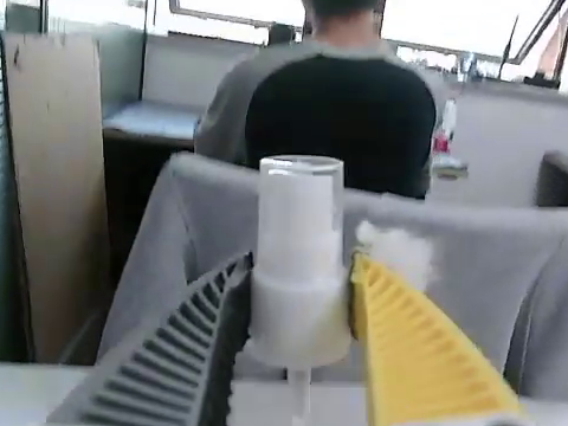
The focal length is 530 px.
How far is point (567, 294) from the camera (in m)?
0.549
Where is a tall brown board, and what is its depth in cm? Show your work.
Position in the image: (49, 69)
Edges: (49, 36), (66, 347)
Apparent size = sqrt((66 - 49)^2 + (347 - 36)^2) = 311 px
Physical size: about 77.5 cm
Distance = focal length * physical size / apparent size = 530 * 77.5 / 311 = 132.1 cm
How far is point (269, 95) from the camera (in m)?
0.787
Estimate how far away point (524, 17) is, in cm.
207.9
